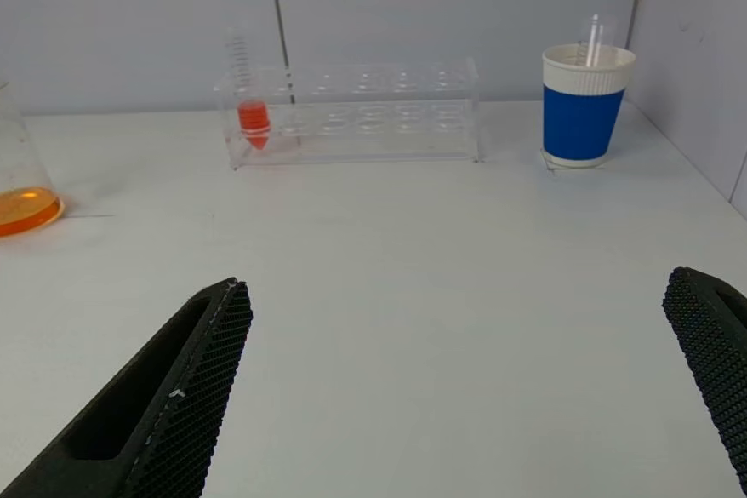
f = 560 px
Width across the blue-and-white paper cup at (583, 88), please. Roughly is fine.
I'd say 6 cm.
